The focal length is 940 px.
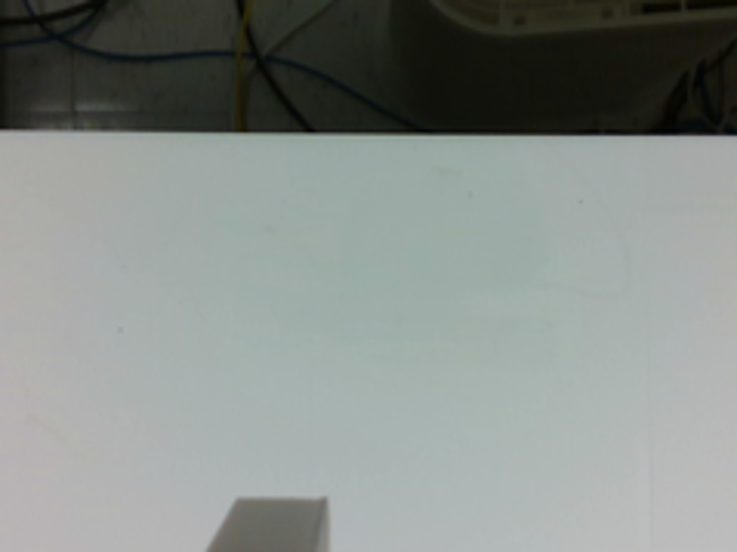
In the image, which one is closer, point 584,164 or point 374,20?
point 584,164

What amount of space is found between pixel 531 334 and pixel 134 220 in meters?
0.16

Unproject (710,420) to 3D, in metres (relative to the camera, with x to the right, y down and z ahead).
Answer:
(0.129, 0.055, 0.357)

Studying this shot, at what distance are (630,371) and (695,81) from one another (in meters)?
1.10

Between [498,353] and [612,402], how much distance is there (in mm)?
47

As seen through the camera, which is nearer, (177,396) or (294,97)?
(177,396)

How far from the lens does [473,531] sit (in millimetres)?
358

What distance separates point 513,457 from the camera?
14.08 inches

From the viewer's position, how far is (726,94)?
135.5 centimetres

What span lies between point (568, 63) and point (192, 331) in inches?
28.88

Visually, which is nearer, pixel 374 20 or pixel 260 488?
pixel 260 488

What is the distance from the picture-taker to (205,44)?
133.6 centimetres

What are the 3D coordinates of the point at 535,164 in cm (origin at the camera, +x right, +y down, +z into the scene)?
(6.3, -4.2, 35.8)

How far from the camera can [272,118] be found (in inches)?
52.41

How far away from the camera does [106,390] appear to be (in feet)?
1.18

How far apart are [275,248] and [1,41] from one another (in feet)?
3.71

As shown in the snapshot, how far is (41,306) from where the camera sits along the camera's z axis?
35.8cm

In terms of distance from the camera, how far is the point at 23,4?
4.375 feet

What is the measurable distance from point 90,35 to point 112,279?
1076mm

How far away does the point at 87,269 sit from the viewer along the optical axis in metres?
0.36

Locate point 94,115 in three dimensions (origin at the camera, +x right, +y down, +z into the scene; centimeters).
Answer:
(-38.6, -22.6, 134.2)
